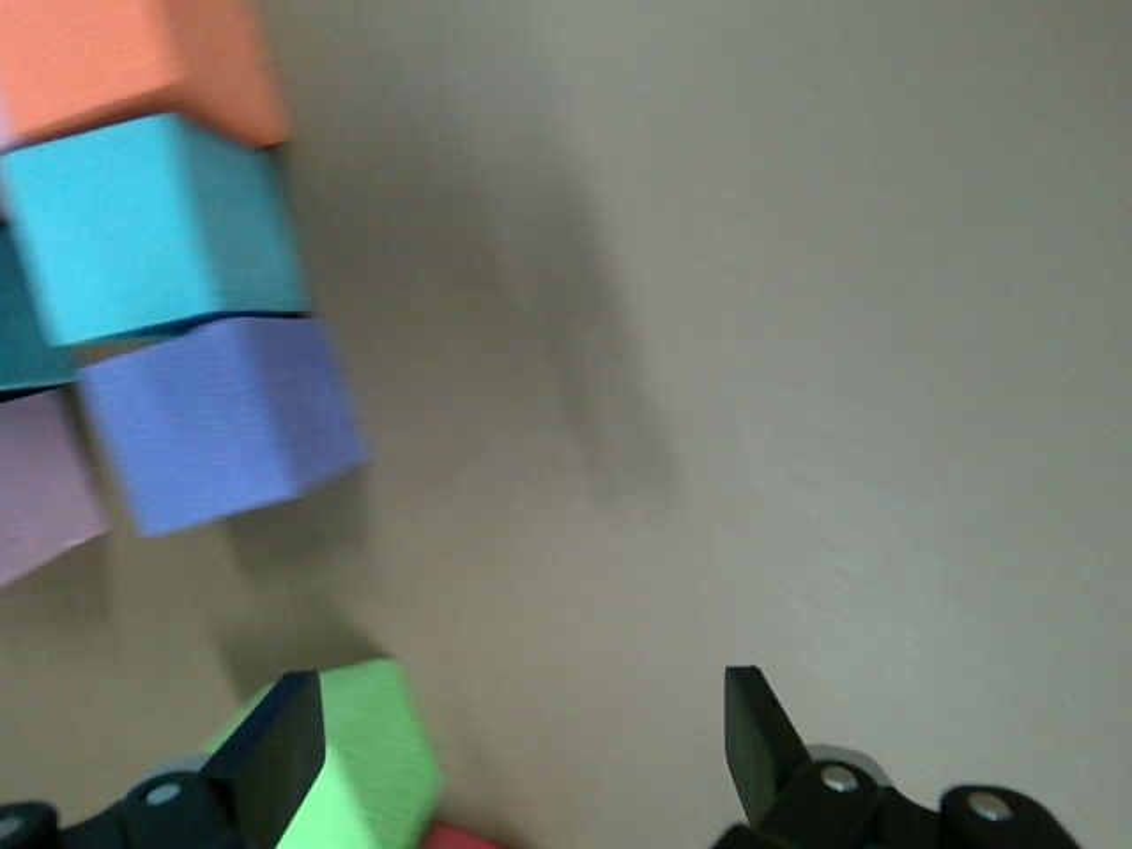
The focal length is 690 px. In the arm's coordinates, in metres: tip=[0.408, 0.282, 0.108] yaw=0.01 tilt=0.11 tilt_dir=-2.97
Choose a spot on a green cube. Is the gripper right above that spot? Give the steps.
Green cube: pixel (361, 763)
Going straight down, the gripper lands at: (571, 539)
Error right in the image ≈ -0.075 m
Error up in the image ≈ -0.073 m
Image right, in the arm's axes = (cos(yaw), sin(yaw)) = (cos(0.01), sin(0.01)) = (1.000, 0.010)
Image up, in the arm's axes = (-sin(yaw), cos(yaw)) = (-0.010, 1.000)
Move = error right * image right + error up * image up = -0.075 * (1.000, 0.010) + (-0.073) * (-0.010, 1.000) = (-0.074, -0.074) m
New position = tip + move = (0.408, 0.282) + (-0.074, -0.074) = (0.334, 0.208) m
Distance to move = sqrt((-0.074)^2 + (-0.074)^2) = 0.105 m
Lined up (within 0.02 m)? 0.105 >= 0.02, so no
